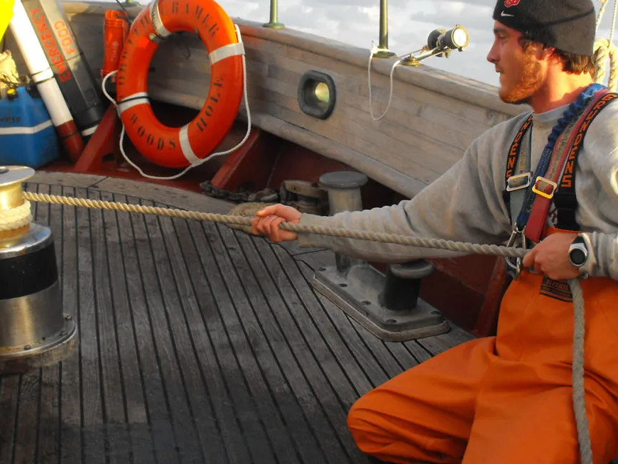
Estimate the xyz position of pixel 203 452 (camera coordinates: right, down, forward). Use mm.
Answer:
(-290, 606, 2387)

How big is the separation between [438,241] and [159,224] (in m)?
2.45

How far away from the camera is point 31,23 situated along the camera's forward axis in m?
5.96

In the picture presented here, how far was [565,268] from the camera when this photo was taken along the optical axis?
1.86m

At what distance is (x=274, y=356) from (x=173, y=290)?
755mm

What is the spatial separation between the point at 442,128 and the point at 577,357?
79.8 inches

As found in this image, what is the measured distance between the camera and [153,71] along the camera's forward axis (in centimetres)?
612

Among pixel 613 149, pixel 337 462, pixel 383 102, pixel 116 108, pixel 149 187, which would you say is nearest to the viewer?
pixel 613 149

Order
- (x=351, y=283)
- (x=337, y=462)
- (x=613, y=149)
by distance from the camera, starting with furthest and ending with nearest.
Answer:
(x=351, y=283) → (x=337, y=462) → (x=613, y=149)

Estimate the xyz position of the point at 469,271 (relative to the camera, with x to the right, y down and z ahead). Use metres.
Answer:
(0.66, 0.16, 3.54)

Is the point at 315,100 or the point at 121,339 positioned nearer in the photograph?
the point at 121,339

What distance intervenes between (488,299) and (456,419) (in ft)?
3.36

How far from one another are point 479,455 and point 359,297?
1551 millimetres

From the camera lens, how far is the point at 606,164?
6.10 ft

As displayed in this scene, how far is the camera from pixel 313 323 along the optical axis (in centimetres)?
324

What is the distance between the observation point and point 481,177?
2.28m

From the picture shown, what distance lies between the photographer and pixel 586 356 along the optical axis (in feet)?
6.17

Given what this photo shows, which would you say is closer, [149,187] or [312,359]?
[312,359]

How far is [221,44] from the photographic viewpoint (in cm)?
509

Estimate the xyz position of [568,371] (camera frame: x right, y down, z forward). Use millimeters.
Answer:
(567, 303, 1900)

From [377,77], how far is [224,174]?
1.31 m

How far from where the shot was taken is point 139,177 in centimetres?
562

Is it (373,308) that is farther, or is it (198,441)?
(373,308)
